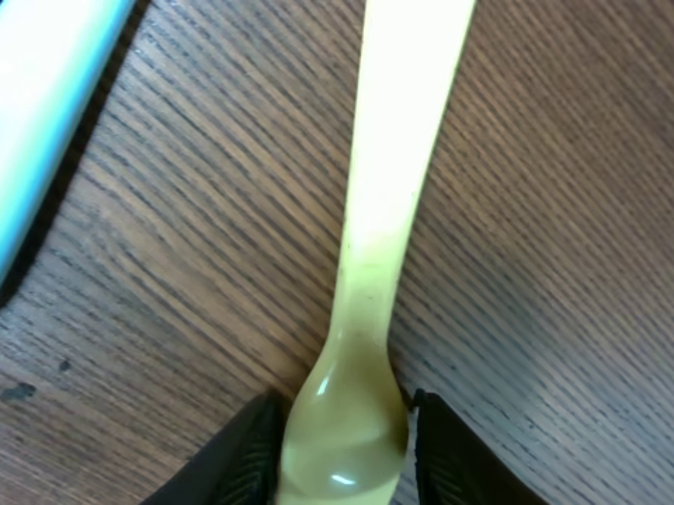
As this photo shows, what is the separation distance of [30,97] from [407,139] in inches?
2.55

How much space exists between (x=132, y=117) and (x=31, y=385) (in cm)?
5.6

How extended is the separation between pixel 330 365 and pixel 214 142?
5.0 centimetres

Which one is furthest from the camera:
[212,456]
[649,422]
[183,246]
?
[649,422]

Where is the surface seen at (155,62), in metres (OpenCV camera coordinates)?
(-0.033, -0.034, 0.083)

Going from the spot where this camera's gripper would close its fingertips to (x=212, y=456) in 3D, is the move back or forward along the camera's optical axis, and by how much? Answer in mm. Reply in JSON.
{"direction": "back", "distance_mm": 28}

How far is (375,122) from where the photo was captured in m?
0.085

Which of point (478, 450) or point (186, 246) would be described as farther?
point (186, 246)

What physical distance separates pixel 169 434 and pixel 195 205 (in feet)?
0.159

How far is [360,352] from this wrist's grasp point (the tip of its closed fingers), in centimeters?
1.4

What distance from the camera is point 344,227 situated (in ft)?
0.296

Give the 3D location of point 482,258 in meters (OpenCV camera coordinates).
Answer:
(0.032, 0.001, 0.099)

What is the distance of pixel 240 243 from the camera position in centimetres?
9.1

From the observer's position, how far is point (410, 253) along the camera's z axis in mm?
96

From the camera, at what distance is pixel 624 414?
0.112 meters

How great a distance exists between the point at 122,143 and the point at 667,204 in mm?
118

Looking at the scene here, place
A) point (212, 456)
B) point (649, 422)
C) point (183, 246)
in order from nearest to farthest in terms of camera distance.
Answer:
point (212, 456), point (183, 246), point (649, 422)

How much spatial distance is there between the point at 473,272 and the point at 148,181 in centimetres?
6.9

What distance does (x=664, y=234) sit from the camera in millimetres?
104

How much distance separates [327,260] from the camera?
3.69 inches

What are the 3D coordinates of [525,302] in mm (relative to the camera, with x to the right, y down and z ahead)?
(43, 11, 102)

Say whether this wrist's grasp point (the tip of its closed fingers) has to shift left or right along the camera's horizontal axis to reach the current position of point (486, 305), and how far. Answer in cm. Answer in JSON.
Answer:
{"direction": "right", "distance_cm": 3.2}

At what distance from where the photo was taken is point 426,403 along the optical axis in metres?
0.086

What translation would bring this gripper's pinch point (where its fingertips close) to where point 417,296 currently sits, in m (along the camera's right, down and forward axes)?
(0.016, -0.024, 0.003)

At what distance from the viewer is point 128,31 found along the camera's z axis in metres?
0.081

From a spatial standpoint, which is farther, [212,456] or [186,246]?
[186,246]

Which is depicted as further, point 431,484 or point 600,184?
point 600,184
